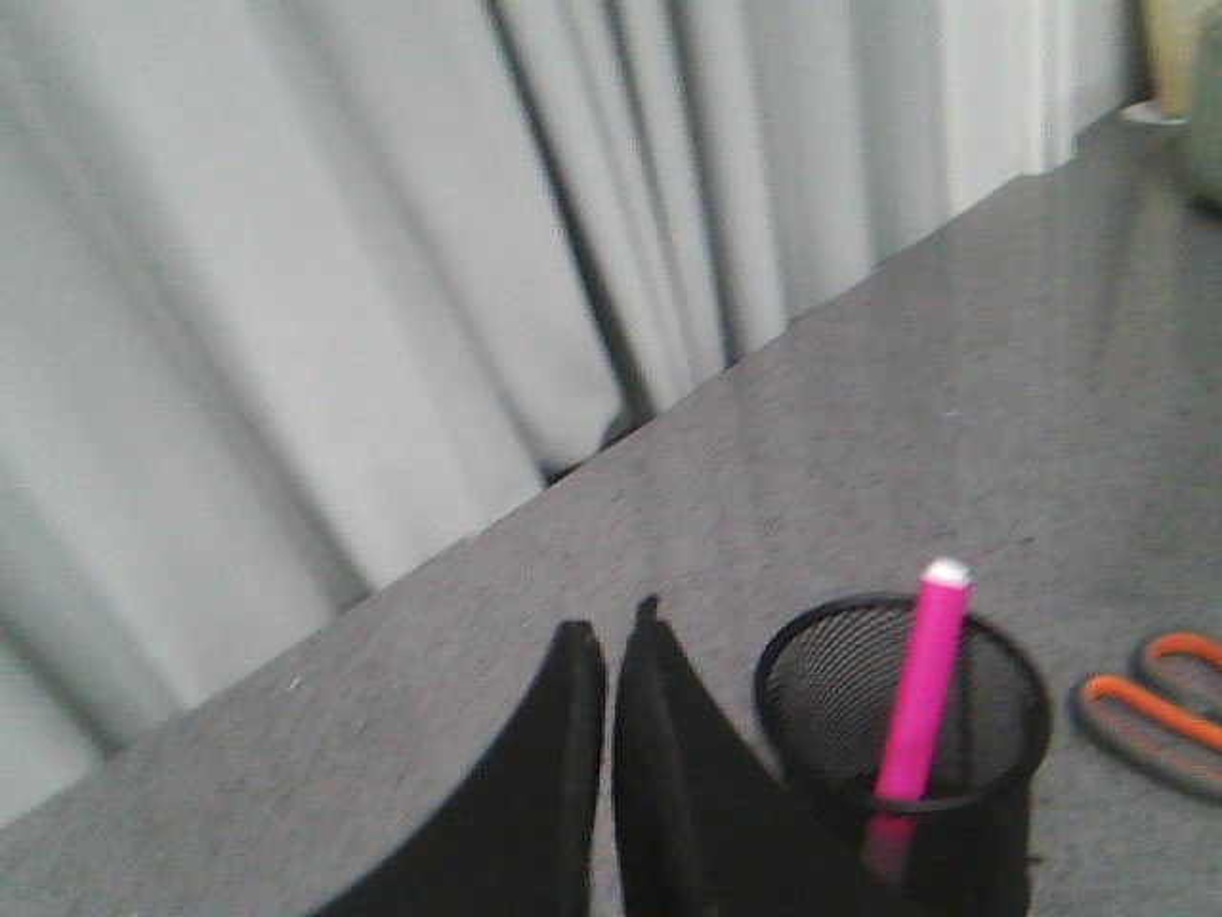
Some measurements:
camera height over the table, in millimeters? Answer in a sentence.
The camera is at 338 millimetres.
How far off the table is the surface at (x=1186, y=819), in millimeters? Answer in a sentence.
Its height is 0 millimetres.
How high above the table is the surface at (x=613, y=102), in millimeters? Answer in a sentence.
It's 209 millimetres up.
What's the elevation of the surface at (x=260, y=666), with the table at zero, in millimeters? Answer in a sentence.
It's 0 millimetres up.
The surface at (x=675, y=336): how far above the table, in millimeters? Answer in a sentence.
Its height is 42 millimetres.
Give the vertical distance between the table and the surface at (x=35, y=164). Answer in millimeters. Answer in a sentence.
Its height is 270 millimetres.
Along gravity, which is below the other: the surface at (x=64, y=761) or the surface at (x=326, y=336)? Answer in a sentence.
It's the surface at (x=64, y=761).
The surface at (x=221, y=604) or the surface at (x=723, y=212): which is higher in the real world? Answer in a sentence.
It's the surface at (x=723, y=212).
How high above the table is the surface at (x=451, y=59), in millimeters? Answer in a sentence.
It's 255 millimetres up.
